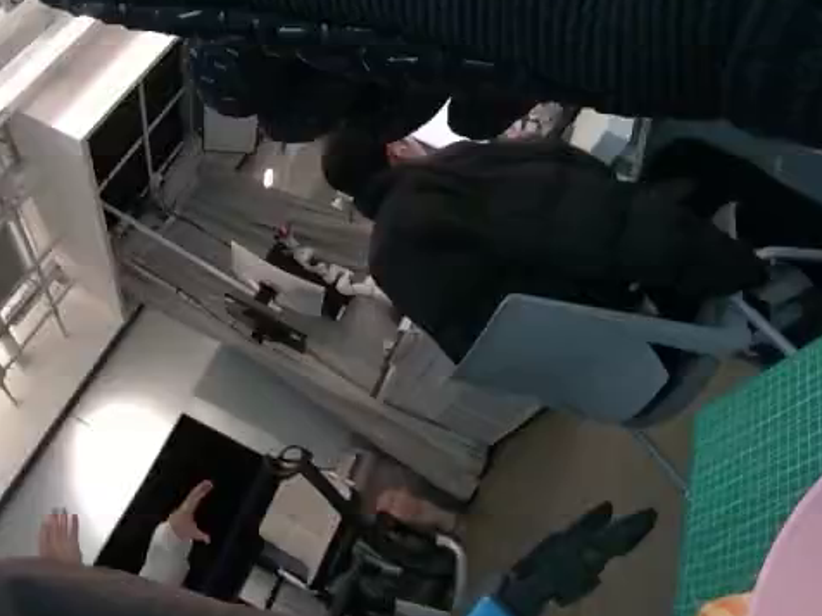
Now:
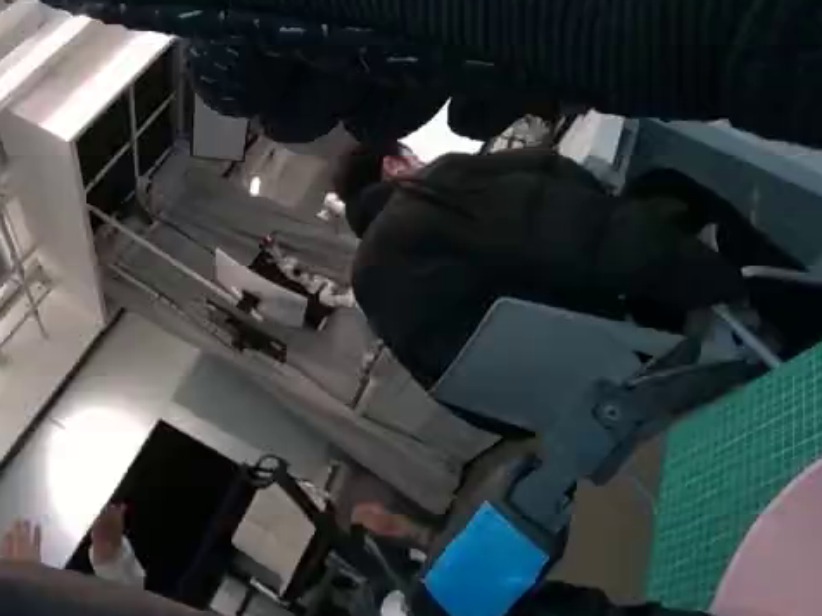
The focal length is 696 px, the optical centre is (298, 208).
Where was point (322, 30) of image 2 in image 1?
on the gripper
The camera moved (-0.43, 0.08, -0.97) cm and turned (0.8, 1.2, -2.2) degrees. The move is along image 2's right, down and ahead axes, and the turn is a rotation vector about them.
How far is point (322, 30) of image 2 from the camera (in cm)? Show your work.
Same point in image 1: it moves with the camera, so can't triangulate
Estimated depth ≈ 7.9 cm
